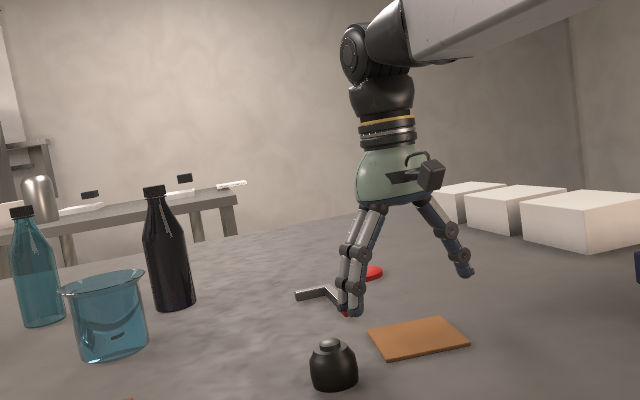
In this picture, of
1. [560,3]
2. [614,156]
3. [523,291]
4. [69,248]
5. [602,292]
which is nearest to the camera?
[560,3]

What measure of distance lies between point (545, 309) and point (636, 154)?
574.6 centimetres

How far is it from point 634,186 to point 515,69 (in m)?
1.783

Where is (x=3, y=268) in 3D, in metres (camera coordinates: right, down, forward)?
(-2.539, 0.549, 4.200)

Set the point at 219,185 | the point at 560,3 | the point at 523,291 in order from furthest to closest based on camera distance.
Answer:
the point at 219,185, the point at 523,291, the point at 560,3

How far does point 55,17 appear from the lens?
485.9cm

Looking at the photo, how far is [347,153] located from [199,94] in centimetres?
163.1

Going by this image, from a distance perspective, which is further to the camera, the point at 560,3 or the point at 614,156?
the point at 614,156

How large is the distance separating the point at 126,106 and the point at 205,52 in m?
0.930

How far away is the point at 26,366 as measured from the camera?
0.680m

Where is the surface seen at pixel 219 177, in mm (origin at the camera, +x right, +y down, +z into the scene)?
(-1016, -227, 5292)

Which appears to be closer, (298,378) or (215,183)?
(298,378)

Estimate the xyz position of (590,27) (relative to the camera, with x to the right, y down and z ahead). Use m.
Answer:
(2.966, -1.891, 5.740)

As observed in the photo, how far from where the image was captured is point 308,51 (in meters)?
5.402

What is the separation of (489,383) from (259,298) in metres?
0.446

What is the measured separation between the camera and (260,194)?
539.6 centimetres

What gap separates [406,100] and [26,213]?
666 millimetres

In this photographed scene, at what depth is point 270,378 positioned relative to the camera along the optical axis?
52.9 cm

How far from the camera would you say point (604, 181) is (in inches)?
233.90

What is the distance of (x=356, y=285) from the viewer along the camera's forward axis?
516 mm

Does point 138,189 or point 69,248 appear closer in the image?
point 69,248

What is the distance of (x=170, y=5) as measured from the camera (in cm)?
507.4

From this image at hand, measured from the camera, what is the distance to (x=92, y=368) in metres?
0.636
